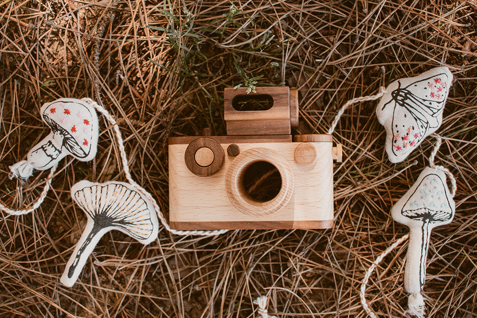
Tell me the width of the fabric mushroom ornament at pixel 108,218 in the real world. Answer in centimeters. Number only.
7.6

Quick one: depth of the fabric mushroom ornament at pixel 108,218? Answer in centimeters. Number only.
37.8

